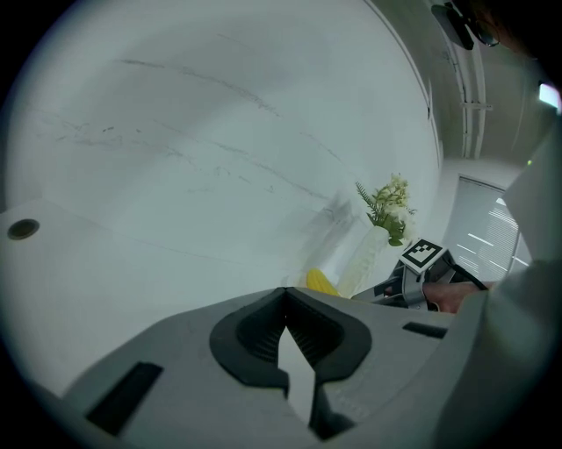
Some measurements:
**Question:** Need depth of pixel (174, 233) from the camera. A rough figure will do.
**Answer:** 21 centimeters

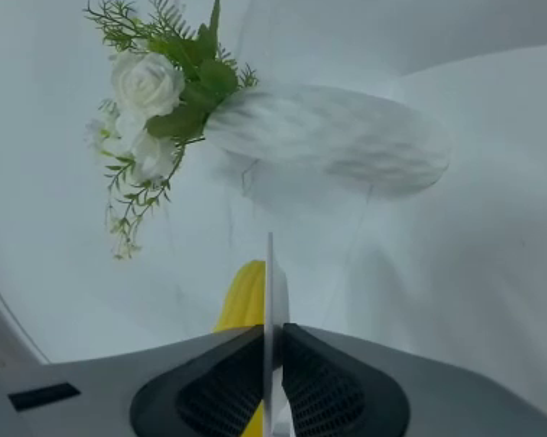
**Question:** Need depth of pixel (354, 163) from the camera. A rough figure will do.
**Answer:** 16 centimeters

